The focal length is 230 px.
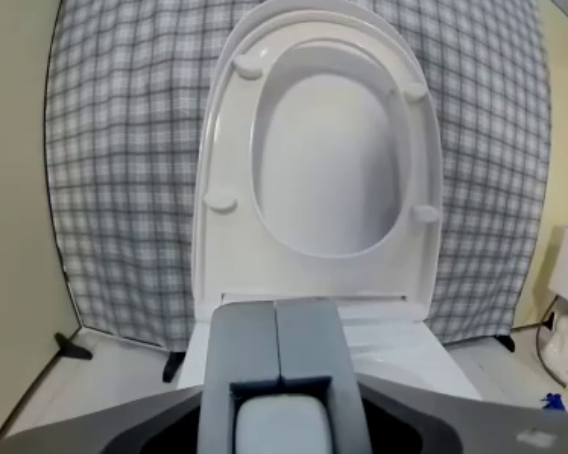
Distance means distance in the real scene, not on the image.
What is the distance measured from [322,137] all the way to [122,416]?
38.5 cm

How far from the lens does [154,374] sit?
0.596m

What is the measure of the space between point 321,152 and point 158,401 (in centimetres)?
36.1

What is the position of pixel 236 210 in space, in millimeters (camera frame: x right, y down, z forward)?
(-63, -23, 299)

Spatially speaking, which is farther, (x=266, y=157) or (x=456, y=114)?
(x=456, y=114)

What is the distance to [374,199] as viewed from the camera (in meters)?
0.368

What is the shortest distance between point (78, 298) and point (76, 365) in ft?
0.853

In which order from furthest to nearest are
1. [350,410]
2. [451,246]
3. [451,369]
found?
[451,246] > [451,369] > [350,410]

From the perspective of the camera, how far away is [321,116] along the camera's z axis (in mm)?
351

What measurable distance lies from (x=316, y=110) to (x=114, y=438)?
0.408 metres

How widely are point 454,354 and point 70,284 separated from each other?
1.589 m

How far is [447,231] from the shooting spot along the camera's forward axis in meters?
0.647

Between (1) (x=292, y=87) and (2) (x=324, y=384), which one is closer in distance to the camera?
(2) (x=324, y=384)

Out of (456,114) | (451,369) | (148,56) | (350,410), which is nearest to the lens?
(350,410)

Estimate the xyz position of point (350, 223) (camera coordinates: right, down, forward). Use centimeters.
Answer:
(10.7, -0.6, 36.8)

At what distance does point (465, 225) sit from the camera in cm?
64.9

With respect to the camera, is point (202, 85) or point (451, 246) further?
point (451, 246)

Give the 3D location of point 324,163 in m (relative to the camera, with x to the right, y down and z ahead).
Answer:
(0.064, -0.101, 0.359)

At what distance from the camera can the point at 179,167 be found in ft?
1.831

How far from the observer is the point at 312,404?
6.6cm

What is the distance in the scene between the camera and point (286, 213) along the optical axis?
35.7 centimetres

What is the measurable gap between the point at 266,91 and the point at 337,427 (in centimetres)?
34.9

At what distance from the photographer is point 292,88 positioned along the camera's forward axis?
33.7 centimetres
